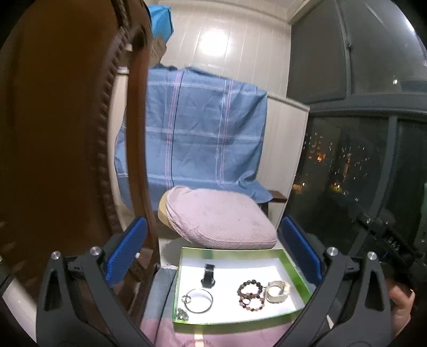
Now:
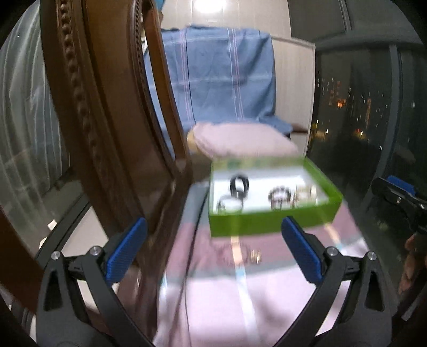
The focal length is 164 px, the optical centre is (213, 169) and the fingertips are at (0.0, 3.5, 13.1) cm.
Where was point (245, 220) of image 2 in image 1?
[209, 325]
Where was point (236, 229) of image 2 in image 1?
[200, 328]
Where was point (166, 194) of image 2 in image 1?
[127, 298]
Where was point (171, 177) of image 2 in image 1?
[135, 280]
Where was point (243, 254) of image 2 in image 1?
out of view
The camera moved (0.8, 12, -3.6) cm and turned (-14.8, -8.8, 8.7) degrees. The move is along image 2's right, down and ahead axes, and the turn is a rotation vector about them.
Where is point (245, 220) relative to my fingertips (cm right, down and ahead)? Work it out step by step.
In image 1: (209, 325)
Lens distortion: too large to triangulate
Depth ≈ 27.0 cm
Right of the camera ≈ 5.5 cm
Down from the camera ≈ 8.8 cm
From the fingertips = (right, down, depth) − fingertips = (5.5, 8.8, 27.0) − (0.0, 3.5, 13.1) = (5.5, 5.3, 13.9) cm
Would closing now pinch that exact spot? no
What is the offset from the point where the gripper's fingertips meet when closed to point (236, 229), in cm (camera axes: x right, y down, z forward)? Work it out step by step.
In image 1: (200, 328)
Lens distortion: too large to triangulate
Depth ≈ 28.2 cm
Right of the camera ≈ 4.2 cm
Down from the camera ≈ 10.9 cm
From the fingertips = (right, down, depth) − fingertips = (4.2, 10.9, 28.2) − (0.0, 3.5, 13.1) = (4.2, 7.4, 15.1) cm
Would closing now pinch that exact spot? no
